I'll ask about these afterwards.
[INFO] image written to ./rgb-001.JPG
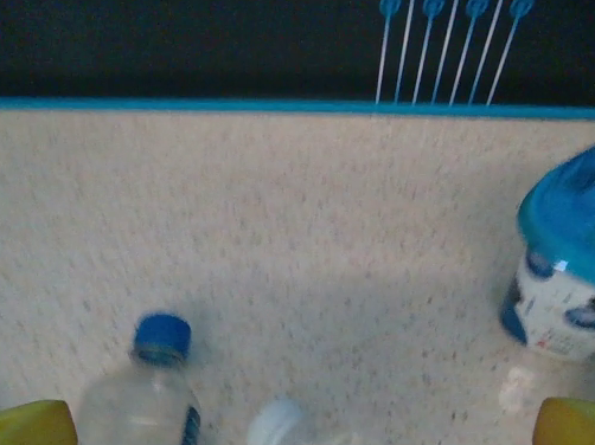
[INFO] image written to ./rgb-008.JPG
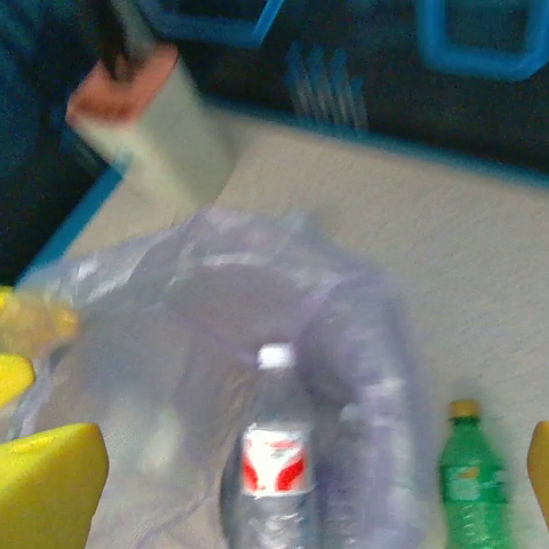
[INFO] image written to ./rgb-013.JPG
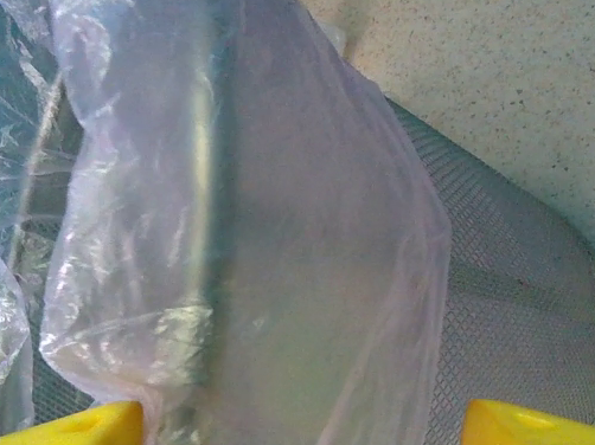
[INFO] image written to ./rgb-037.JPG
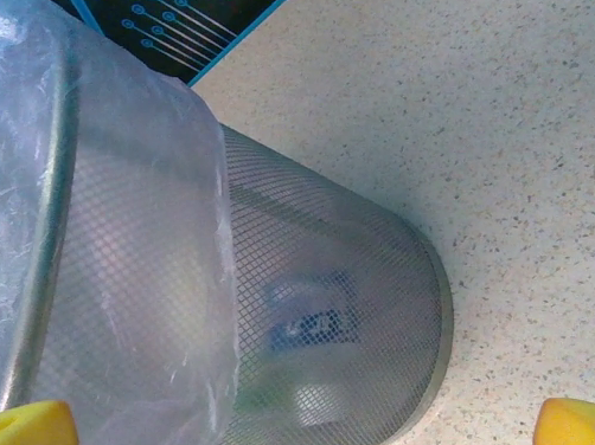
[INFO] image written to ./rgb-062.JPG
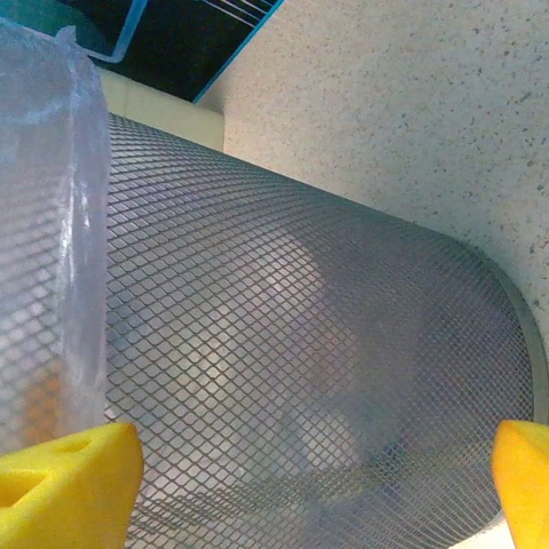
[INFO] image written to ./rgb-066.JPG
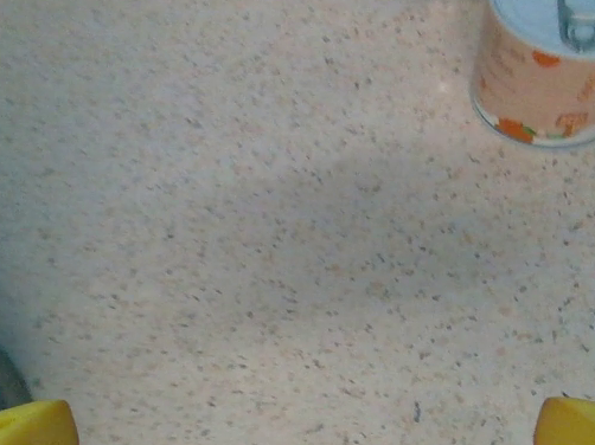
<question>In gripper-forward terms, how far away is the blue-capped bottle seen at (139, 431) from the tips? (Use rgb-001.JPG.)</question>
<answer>12 cm</answer>
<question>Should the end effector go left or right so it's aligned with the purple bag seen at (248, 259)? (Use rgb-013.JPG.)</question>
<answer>left</answer>
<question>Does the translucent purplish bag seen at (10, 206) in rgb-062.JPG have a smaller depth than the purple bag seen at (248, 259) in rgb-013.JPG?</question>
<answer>nope</answer>
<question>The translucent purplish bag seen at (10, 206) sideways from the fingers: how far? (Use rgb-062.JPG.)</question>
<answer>7 cm left</answer>
